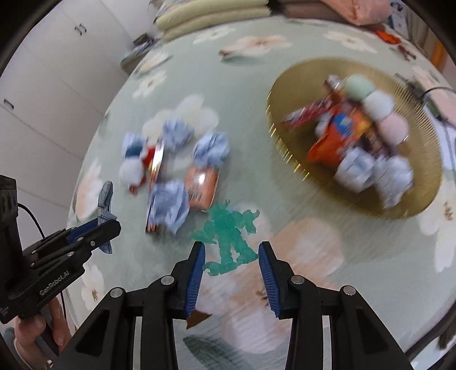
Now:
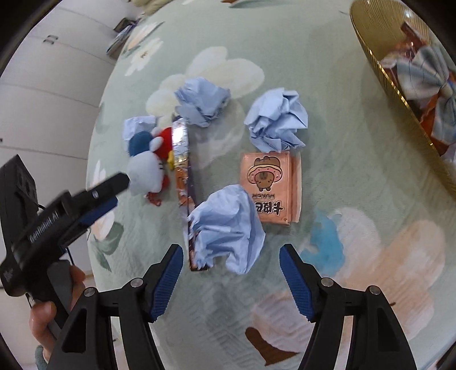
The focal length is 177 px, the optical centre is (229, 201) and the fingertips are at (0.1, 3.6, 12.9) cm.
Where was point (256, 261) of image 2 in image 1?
[184, 224]
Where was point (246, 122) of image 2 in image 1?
[193, 149]
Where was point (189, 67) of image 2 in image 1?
[178, 106]
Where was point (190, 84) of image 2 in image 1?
[171, 122]
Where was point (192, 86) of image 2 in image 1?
[171, 124]
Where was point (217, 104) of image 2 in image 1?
[183, 138]
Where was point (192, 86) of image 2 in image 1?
[172, 123]
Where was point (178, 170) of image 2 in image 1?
[152, 174]
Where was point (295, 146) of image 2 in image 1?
[214, 165]
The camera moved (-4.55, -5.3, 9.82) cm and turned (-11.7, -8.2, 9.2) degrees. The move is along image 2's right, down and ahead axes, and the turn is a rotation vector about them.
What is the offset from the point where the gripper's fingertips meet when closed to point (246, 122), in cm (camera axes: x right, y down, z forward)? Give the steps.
In image 1: (193, 149)
Lens distortion: too large to triangulate
Estimated depth: about 12.1 cm
Right of the camera: about 1.2 cm
Down from the camera: about -5.9 cm
Offset = (right, down, depth) - fingertips = (1.2, -5.9, 12.1) - (0.1, 3.6, 12.9) = (1.1, -9.5, -0.8) cm
Is that point where the fingertips would close? no
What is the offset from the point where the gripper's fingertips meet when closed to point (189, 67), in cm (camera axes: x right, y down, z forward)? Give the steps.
In image 1: (178, 106)
Lens distortion: too large to triangulate
Estimated depth: about 20.7 cm
Right of the camera: about -6.3 cm
Down from the camera: about -20.8 cm
Offset = (right, down, depth) - fingertips = (-6.3, -20.8, 20.7) - (0.1, 3.6, 12.9) = (-6.4, -24.4, 7.8) cm
Is that point where the fingertips would close? no
